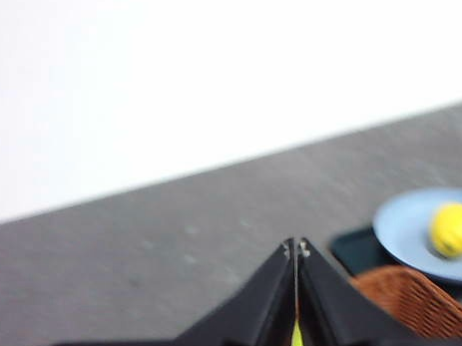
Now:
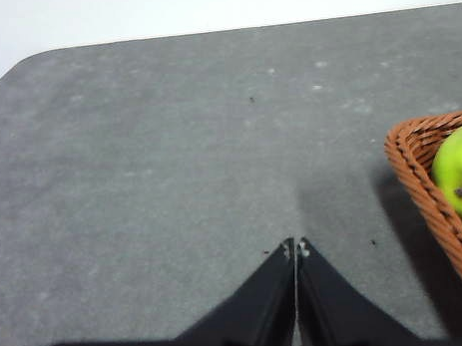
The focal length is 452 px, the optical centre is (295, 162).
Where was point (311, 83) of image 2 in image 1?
[185, 254]
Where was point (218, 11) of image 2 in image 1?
[90, 185]
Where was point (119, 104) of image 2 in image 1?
[5, 310]
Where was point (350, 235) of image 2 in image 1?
out of view
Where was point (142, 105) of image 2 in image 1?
[29, 307]
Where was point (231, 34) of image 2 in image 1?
[106, 203]
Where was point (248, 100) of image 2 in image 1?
[131, 284]
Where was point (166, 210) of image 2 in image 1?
out of view
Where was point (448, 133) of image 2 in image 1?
hidden
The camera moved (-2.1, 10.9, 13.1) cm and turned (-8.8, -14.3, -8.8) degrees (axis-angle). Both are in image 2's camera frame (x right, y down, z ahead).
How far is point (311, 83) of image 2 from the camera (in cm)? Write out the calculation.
Same point in image 1: (185, 254)
Lens distortion: small
Corrected for the turn = (185, 254) rotated by (8.8, 14.3, 8.8) degrees = (294, 173)
Disparity in y = 173 - 83 = 90 px
Pixels from centre = 173 - 162 = 11 px
Depth = (focal length * move down - pixels from centre * move ahead) / disparity = (452 * 10.9 - 11 * 13.1) / 90 = (4926.8 - 144.1) / 90 = 4782.7 / 90 = 53.1 cm
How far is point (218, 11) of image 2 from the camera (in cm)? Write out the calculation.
Same point in image 1: (90, 185)
Lens distortion: small
Corrected for the turn = (90, 185) rotated by (8.8, 14.3, 8.8) degrees = (217, 95)
Disparity in y = 95 - 11 = 84 px
Pixels from centre = 95 - 162 = -67 px
Depth = (focal length * move down - pixels from centre * move ahead) / disparity = (452 * 10.9 - (-67) * 13.1) / 84 = (4926.8 - (-877.7)) / 84 = 5804.5 / 84 = 69.1 cm
